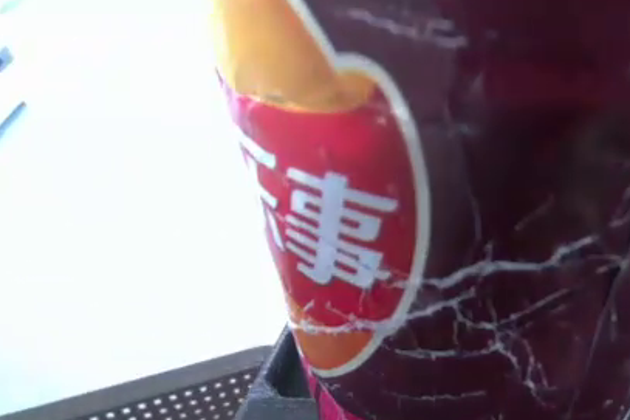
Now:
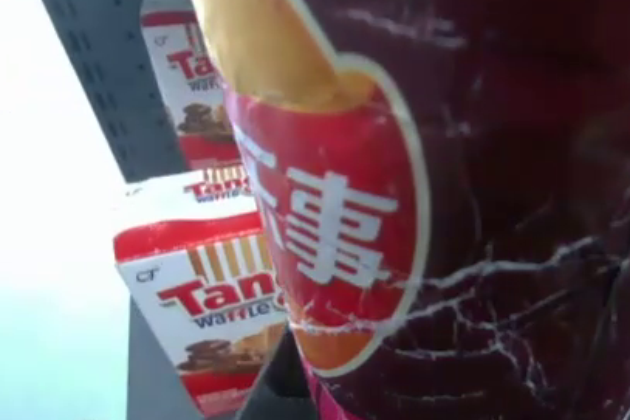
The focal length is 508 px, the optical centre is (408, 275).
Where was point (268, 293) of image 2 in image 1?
hidden
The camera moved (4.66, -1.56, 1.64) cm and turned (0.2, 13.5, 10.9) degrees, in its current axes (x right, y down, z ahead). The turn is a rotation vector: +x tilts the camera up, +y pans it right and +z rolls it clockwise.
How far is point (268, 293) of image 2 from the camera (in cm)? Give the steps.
Same point in image 1: hidden, so can't triangulate
Depth ≈ 23.0 cm
